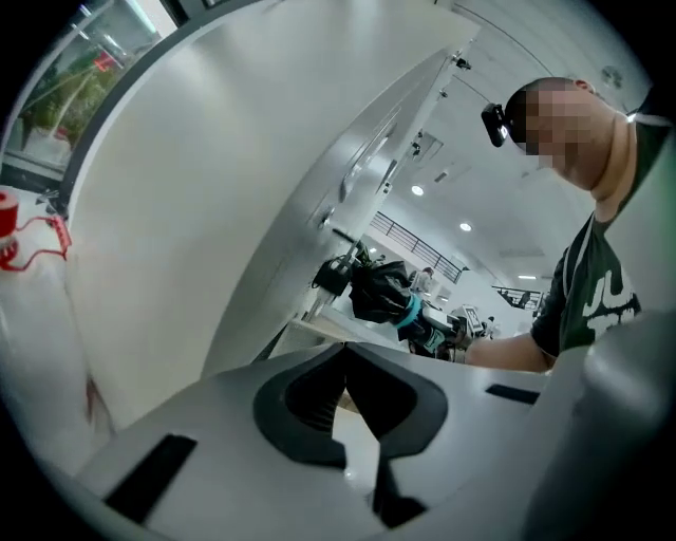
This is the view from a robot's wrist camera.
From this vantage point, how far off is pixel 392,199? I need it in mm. 6878 mm
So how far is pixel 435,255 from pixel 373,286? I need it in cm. 814.8 cm
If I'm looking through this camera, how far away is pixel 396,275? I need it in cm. 27.8 cm
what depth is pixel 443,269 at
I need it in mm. 7003 mm
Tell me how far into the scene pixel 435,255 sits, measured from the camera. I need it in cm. 697.0 cm
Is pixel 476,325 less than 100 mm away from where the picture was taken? nope
